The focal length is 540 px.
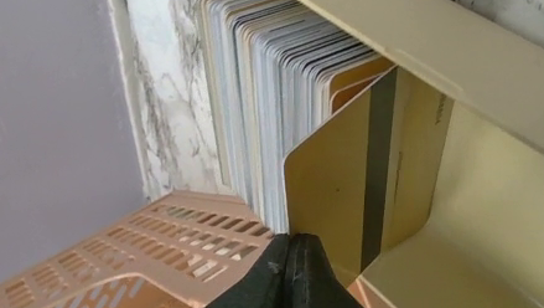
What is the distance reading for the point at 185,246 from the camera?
0.340 meters

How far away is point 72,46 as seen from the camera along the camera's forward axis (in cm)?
44.5

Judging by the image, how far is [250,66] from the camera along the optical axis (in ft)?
0.556

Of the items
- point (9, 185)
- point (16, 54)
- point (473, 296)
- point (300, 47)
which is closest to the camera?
point (300, 47)

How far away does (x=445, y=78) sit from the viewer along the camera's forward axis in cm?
12.9

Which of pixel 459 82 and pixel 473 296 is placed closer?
pixel 459 82

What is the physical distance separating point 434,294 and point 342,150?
0.274ft

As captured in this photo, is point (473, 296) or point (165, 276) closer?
point (473, 296)

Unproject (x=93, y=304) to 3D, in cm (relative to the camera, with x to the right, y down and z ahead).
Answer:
(-11.0, 9.4, 34.0)

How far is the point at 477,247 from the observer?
198mm

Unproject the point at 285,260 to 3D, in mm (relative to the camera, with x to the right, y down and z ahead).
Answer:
(3, 23, 118)

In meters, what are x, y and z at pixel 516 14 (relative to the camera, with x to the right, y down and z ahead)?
(0.072, -0.041, 0.153)

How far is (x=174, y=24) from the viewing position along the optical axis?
0.350 m

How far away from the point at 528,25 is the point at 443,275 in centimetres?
9.7

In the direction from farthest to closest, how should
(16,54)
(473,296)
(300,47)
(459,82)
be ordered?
(16,54) > (473,296) > (300,47) > (459,82)

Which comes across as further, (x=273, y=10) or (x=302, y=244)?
(x=273, y=10)

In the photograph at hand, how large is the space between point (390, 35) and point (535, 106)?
0.042 metres

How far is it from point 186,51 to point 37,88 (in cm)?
16.6

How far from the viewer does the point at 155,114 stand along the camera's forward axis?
0.457m

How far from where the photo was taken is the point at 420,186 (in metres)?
0.194

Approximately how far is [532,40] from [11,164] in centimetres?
44.4

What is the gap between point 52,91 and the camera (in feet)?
1.510

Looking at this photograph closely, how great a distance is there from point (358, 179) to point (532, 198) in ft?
0.198
